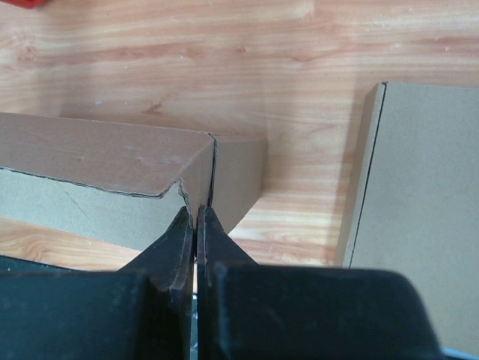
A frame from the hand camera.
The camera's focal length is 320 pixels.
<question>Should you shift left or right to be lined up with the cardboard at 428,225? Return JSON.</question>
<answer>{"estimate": "right"}</answer>
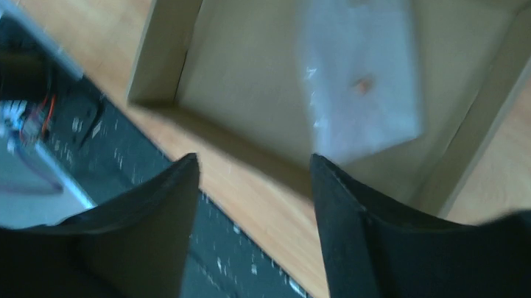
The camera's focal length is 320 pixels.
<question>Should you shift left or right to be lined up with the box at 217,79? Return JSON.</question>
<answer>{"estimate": "left"}</answer>
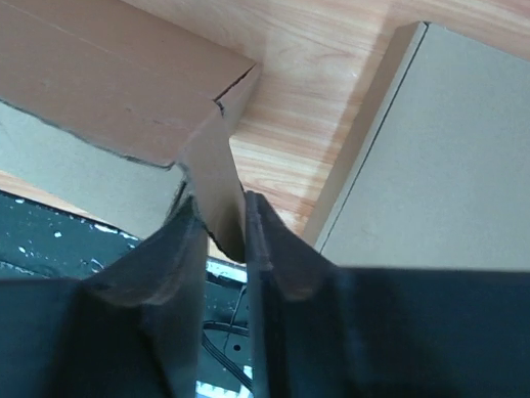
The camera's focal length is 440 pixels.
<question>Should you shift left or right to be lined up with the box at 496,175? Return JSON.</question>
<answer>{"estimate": "right"}</answer>
